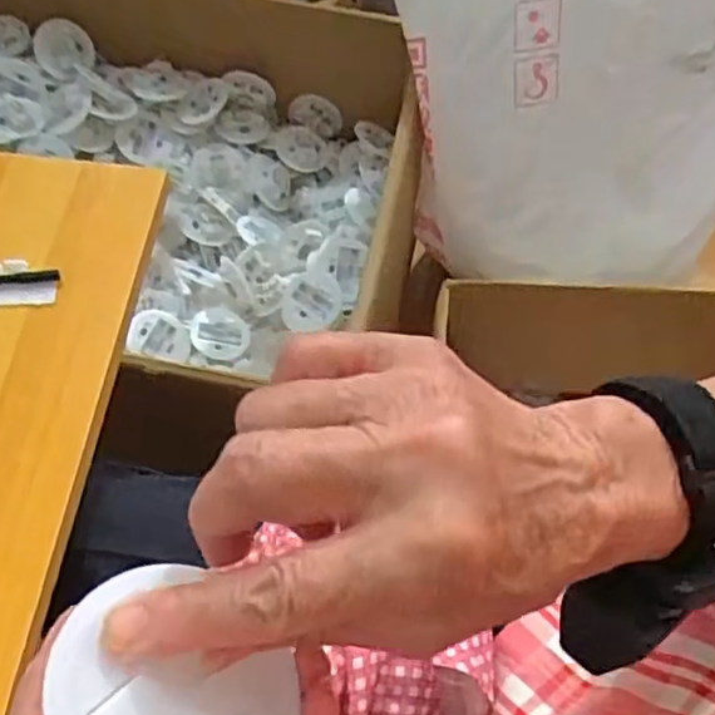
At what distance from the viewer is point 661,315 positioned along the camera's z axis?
0.764 metres

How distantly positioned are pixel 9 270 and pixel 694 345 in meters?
0.611

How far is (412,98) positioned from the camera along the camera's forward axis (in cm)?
85.0

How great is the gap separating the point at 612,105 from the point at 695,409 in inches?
24.48

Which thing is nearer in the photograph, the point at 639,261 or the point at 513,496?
the point at 513,496

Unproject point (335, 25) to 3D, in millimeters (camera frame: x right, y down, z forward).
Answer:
(-24, -347, 918)

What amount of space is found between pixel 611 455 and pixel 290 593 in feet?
0.365

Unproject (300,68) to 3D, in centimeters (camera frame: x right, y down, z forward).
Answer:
(-6.7, -32.7, 98.4)

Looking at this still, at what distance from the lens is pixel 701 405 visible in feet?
0.860

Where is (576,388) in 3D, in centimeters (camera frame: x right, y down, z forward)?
(22.5, 3.5, 83.6)

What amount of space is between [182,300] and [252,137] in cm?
24.2

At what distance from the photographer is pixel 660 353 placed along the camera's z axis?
79.1 centimetres

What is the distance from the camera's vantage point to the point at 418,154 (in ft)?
2.858

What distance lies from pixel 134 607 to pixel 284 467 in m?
0.052

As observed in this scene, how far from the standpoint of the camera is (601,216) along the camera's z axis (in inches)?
34.47

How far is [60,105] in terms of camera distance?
947mm

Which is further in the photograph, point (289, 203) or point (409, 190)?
point (289, 203)

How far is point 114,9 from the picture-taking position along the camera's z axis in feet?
3.143

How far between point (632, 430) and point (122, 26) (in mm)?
905

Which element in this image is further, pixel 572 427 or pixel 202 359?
pixel 202 359

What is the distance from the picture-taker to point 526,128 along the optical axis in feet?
2.805

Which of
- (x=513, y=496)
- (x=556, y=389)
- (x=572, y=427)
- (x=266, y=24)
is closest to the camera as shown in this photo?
(x=513, y=496)

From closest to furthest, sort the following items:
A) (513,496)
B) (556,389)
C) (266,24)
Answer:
(513,496), (556,389), (266,24)
